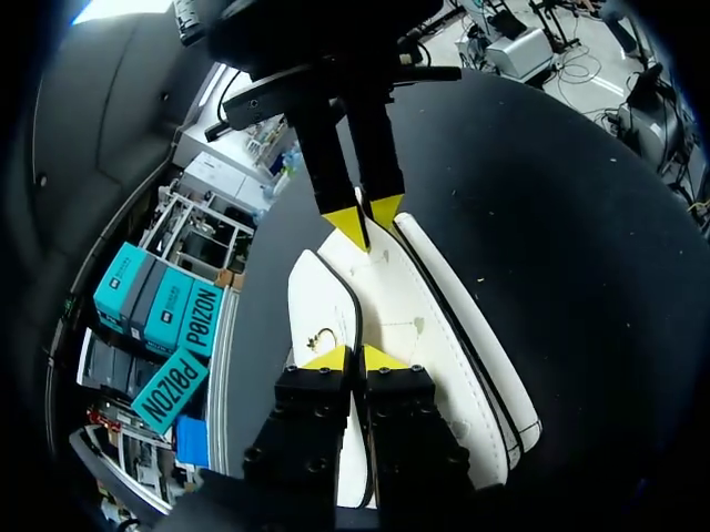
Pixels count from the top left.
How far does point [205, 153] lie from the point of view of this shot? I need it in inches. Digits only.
155.0
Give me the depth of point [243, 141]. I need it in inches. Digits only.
175.6
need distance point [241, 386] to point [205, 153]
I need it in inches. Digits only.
211.1
